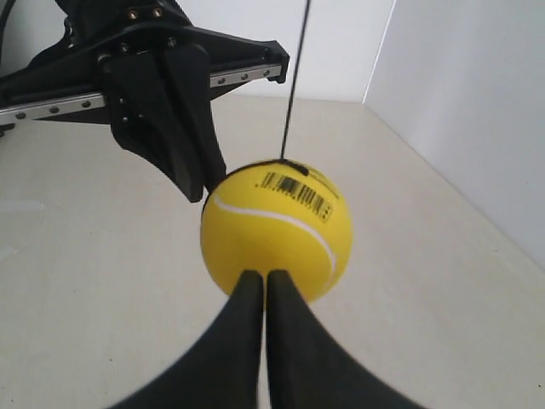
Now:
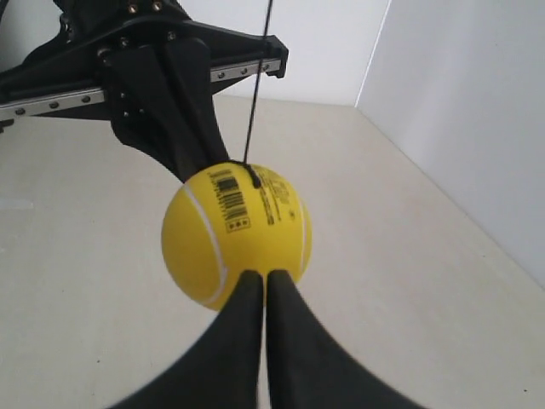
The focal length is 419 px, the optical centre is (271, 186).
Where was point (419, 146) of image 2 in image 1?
[428, 142]
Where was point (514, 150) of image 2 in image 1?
[525, 144]
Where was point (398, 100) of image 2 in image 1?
[405, 95]
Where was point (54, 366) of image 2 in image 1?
[66, 366]
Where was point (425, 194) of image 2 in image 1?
[434, 190]
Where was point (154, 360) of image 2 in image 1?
[165, 360]
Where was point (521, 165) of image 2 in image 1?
[532, 160]
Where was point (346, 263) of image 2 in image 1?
[355, 261]
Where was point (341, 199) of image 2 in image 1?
[350, 197]
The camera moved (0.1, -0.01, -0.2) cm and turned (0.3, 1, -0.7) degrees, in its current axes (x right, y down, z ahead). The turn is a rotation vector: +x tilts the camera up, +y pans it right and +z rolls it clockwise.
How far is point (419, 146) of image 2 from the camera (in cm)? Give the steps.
Same point in image 1: (428, 142)
Lens distortion: small
With the camera's turn undone = (428, 142) rotated by (-0.3, -1, 0.7) degrees = (420, 146)
Parallax in x = 420 − 419 = 1 px, too small to triangulate
Depth by eye ≈ 76.5 cm
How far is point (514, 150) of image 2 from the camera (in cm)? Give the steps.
Same point in image 1: (525, 144)
Lens distortion: small
With the camera's turn undone = (525, 144) rotated by (-0.3, -1, 0.7) degrees = (515, 150)
Parallax in x = 515 − 514 = 1 px, too small to triangulate
Depth by eye ≈ 57.7 cm
